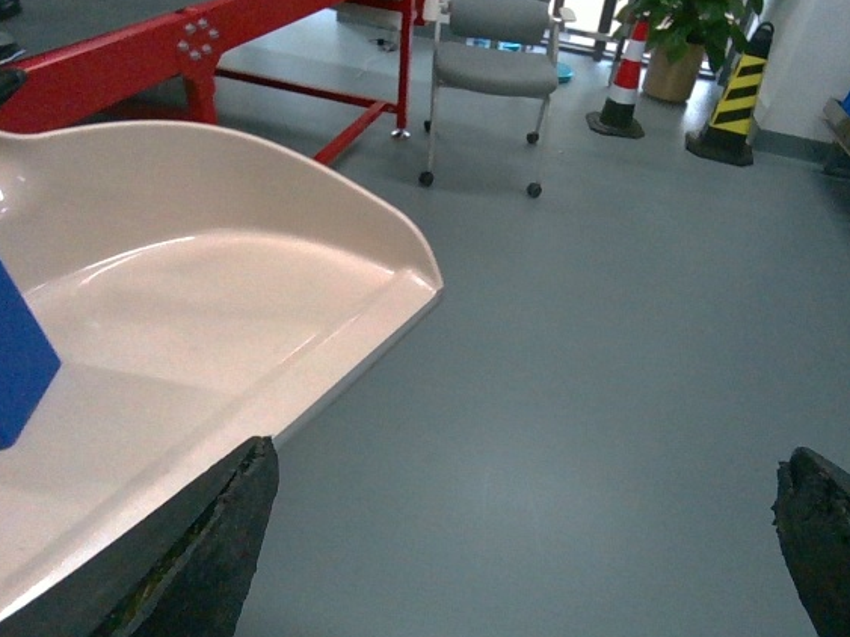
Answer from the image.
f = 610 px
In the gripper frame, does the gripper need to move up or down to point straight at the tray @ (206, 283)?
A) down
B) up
A
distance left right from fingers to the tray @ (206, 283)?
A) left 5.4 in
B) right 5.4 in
A
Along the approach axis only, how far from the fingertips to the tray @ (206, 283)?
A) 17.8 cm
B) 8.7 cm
A
